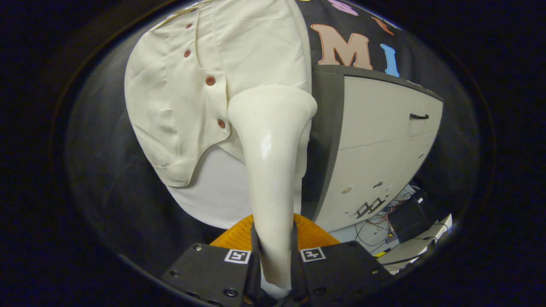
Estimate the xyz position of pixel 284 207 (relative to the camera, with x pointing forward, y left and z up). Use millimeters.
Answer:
(103, -7, -43)

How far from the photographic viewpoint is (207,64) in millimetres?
135

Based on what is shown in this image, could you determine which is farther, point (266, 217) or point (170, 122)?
point (170, 122)

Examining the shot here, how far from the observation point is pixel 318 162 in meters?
0.272

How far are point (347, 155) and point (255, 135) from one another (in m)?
0.201

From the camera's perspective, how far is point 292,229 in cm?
10.6

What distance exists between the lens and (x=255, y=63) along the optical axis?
0.143 m

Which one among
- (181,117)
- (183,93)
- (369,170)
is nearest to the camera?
(183,93)

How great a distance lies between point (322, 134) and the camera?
222 millimetres

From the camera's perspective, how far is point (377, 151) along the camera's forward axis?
0.799ft

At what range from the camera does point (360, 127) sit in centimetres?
19.4

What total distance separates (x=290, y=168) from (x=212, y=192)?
254 mm

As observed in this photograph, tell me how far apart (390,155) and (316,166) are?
0.206m

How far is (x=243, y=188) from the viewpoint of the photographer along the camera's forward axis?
0.278 metres

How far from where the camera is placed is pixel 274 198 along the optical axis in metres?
0.102

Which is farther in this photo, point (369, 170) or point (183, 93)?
point (369, 170)

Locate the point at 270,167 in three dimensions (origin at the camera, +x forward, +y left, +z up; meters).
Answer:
(0.103, 0.004, -0.007)

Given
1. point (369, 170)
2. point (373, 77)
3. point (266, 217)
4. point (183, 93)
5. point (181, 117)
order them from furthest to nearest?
point (369, 170) > point (181, 117) > point (183, 93) > point (373, 77) > point (266, 217)

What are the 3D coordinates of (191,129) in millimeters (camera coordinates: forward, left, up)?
(193, 136, 55)

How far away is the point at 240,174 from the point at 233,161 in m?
0.034

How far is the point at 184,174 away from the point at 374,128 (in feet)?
1.250

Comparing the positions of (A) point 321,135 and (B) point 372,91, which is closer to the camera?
(B) point 372,91

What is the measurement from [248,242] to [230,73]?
8.62 inches
